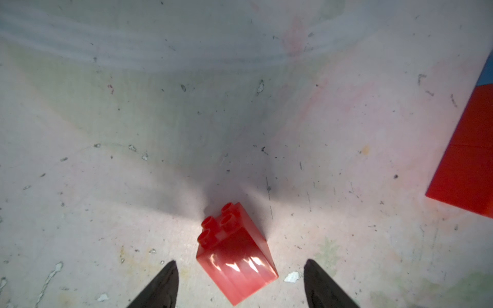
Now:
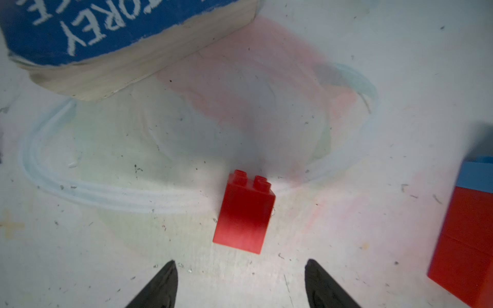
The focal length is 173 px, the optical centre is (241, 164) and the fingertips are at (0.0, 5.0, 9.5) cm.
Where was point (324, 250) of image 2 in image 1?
[317, 150]
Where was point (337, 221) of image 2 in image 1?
[338, 113]
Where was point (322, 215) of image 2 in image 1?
[321, 101]
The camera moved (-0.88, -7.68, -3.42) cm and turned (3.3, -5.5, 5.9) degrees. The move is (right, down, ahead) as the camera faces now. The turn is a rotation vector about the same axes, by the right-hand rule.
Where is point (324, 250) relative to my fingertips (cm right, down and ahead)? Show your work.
In image 1: (317, 150)
Lens distortion: small
With the camera's turn undone = (317, 150) rotated by (-3.3, 5.5, -5.9) degrees = (336, 151)
Shift in y = 151 − 250 = -99 px
Pixels from centre = 151 − 164 = -13 px
Depth = (focal length × move down − pixels from centre × move ahead) / shift = (173 × (-7.68) − (-13) × (-3.42)) / (-99) = (-1328.64 − 44.46) / (-99) = -1373.1 / (-99) = 13.9 cm
Right of the camera ≈ 6.7 cm
Down from the camera ≈ 6.4 cm
Offset = (right, down, depth) − fingertips = (6.7, 6.4, 13.9) − (0.0, 5.0, 9.5) = (6.7, 1.4, 4.4) cm
Would closing now pinch that exact spot? no
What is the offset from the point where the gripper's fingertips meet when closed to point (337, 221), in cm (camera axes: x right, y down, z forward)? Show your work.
In image 1: (338, 113)
Lens distortion: small
With the camera's turn undone = (338, 113) rotated by (-3.3, 5.5, -5.9) degrees = (353, 110)
Shift in y = 110 − 221 = -111 px
Pixels from centre = 110 − 164 = -54 px
Depth = (focal length × move down − pixels from centre × move ahead) / shift = (173 × (-7.68) − (-54) × (-3.42)) / (-111) = (-1328.64 − 184.68) / (-111) = -1513.32 / (-111) = 13.6 cm
Right of the camera ≈ 7.6 cm
Down from the camera ≈ 4.2 cm
Offset = (right, down, depth) − fingertips = (7.6, 4.2, 13.6) − (0.0, 5.0, 9.5) = (7.6, -0.8, 4.1) cm
Would closing now pinch that exact spot? no
